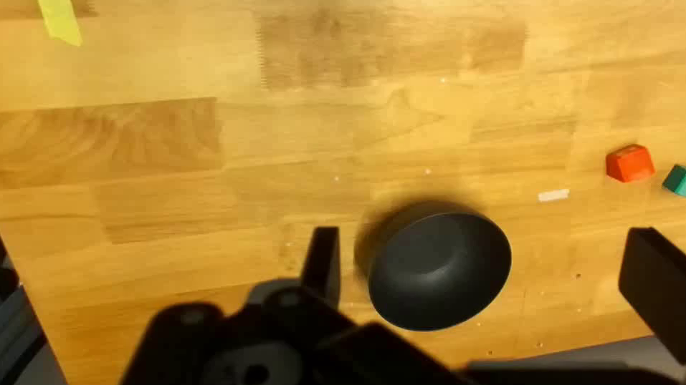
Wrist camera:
At what distance from the camera does the small pale strip near [553, 195] appear?
62.1 cm
Is the round black bowl near [441, 270] or the surface at [245, 142] the nearer one?
the surface at [245, 142]
What's farther from the viewpoint: the surface at [277, 159] or the surface at [543, 236]?
the surface at [543, 236]
